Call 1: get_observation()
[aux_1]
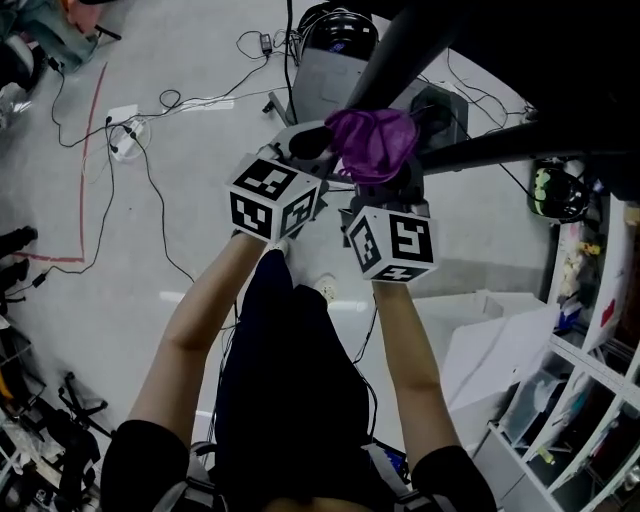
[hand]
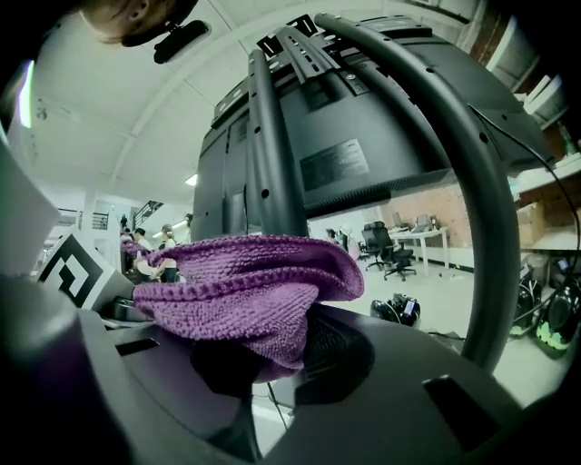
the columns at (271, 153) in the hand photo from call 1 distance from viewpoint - 5.5 inches.
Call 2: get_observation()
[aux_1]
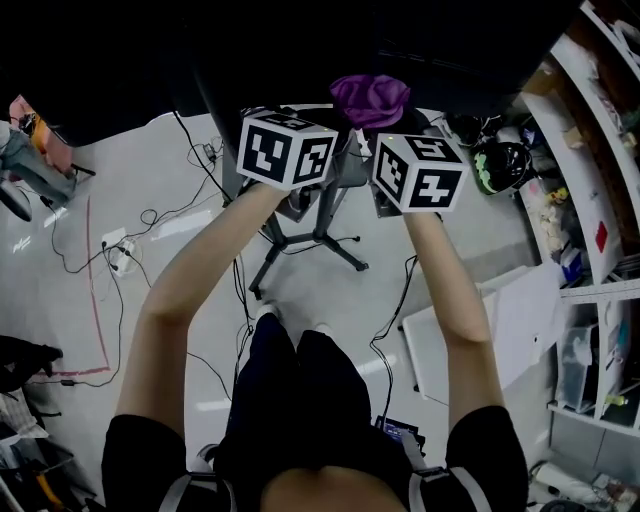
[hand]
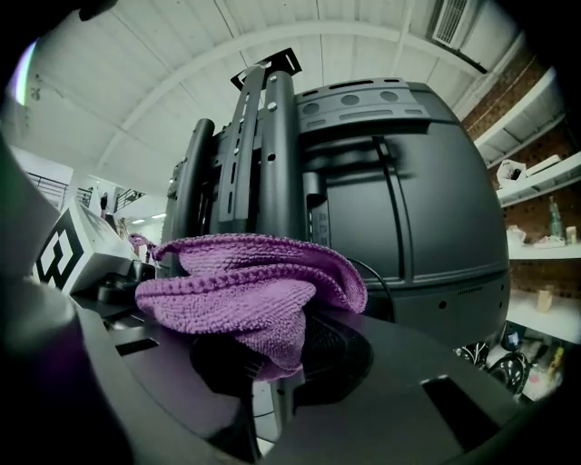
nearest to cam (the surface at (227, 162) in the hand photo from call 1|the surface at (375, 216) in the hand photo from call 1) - The surface at (227, 162) in the hand photo from call 1.
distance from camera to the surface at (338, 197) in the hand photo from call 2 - 8.9 inches.
